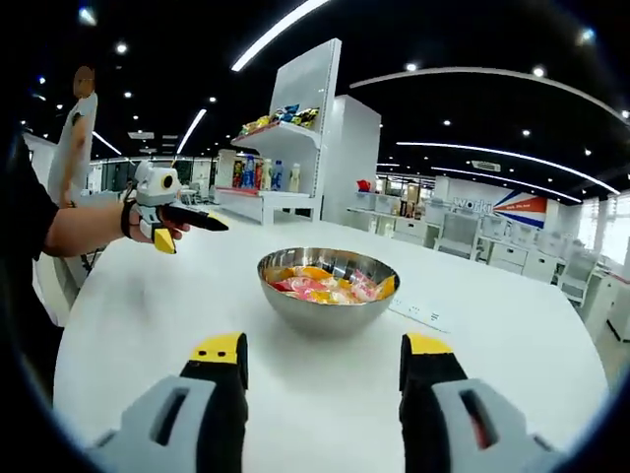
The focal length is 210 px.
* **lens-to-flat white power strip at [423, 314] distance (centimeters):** 34.0
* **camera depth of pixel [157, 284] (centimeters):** 31.7
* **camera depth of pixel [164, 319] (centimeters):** 23.1
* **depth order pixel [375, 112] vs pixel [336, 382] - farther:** pixel [375, 112]
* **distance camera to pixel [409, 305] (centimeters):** 37.4
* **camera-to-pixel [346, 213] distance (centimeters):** 308.4
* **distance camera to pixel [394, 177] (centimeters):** 571.9
